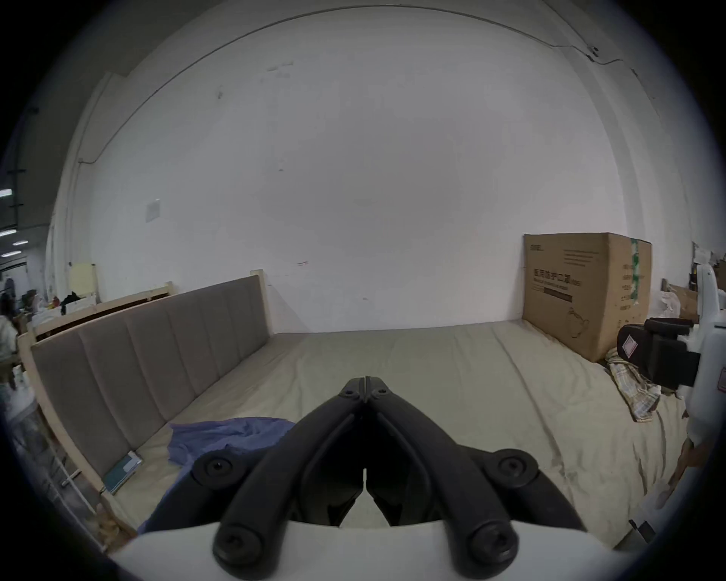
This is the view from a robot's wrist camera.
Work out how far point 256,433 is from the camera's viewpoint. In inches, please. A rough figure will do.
16 in
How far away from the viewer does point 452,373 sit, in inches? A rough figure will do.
26 in
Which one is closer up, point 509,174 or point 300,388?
point 300,388
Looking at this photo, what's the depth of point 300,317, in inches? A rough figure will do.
46 in
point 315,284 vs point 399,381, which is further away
point 315,284
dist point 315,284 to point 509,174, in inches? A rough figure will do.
50 in
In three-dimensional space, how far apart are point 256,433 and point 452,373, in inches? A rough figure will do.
24 in
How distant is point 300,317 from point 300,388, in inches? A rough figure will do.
23 in
